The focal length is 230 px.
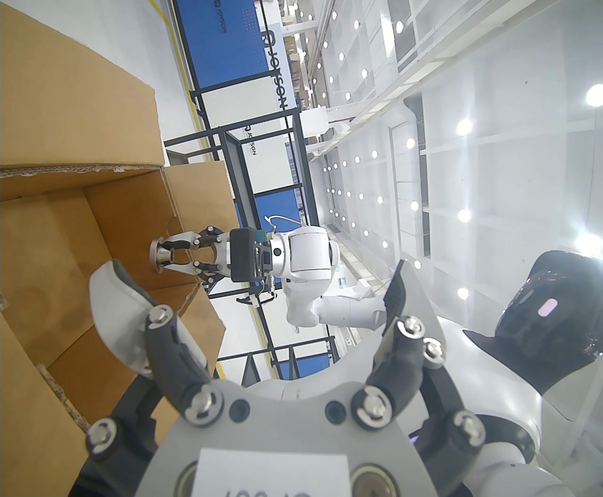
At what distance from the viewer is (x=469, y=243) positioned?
467.7 centimetres

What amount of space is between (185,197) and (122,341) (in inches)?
15.13

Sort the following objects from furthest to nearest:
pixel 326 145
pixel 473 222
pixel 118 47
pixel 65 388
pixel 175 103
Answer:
pixel 326 145, pixel 473 222, pixel 175 103, pixel 118 47, pixel 65 388

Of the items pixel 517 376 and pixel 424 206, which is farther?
pixel 424 206

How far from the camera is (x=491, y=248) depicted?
4308 millimetres

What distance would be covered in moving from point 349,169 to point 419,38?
3.593 meters

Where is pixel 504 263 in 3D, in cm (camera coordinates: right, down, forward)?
(417.6, 21.8, 414.1)

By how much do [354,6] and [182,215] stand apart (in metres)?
7.379

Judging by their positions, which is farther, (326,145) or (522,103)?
(326,145)

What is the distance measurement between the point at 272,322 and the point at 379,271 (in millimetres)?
4615

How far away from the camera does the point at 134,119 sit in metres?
0.292

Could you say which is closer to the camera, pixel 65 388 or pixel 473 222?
pixel 65 388

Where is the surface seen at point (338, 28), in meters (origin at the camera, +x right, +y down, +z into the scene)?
(1.307, -5.875, 5.563)

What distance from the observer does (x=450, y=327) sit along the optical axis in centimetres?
43.6

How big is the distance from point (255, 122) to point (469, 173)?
5272 millimetres

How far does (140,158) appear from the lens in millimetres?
311

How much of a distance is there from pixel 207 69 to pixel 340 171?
5519 millimetres

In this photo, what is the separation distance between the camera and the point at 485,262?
4.453 meters

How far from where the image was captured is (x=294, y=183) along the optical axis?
10.061 feet

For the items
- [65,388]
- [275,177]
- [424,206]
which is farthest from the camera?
[424,206]

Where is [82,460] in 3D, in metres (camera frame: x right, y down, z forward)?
(-0.161, 0.163, 0.154)

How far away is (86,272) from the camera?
1.183 ft

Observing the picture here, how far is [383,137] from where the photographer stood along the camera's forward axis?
6.084m
